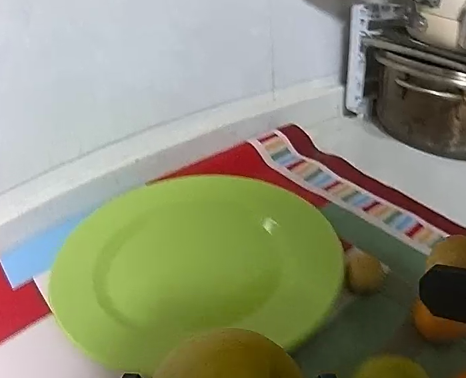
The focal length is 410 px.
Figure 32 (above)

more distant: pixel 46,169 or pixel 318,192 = Pixel 318,192.
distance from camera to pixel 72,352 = 9.7 inches.
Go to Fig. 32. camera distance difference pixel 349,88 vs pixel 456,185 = 5.1 inches.
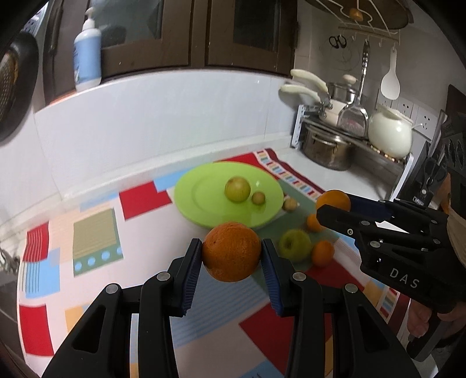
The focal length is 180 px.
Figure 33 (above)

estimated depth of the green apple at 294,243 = 9.2 inches.
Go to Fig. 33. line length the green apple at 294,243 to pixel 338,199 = 4.4 inches.
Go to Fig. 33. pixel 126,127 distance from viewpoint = 11.7 inches.
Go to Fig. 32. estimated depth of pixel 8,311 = 10.9 inches.
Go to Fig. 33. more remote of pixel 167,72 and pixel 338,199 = Pixel 167,72.
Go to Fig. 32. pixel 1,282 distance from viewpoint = 11.7 inches.
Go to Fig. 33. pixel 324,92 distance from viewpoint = 16.7 inches.
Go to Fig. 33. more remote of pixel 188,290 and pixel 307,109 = Pixel 307,109.
